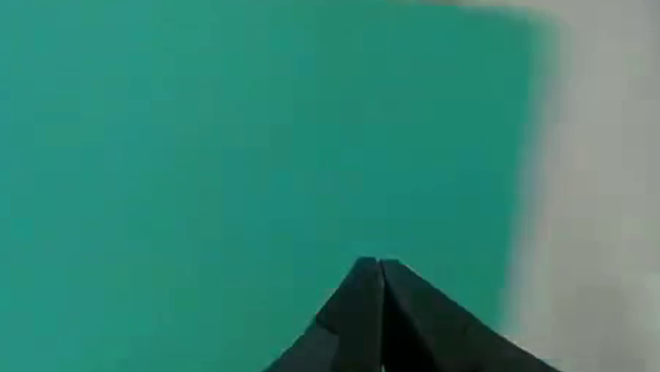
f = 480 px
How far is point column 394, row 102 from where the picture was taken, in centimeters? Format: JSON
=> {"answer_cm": 16.2}
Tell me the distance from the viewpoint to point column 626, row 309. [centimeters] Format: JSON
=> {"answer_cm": 13.3}
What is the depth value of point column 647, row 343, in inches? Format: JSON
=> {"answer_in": 5.1}
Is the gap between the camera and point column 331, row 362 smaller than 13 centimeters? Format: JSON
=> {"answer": true}
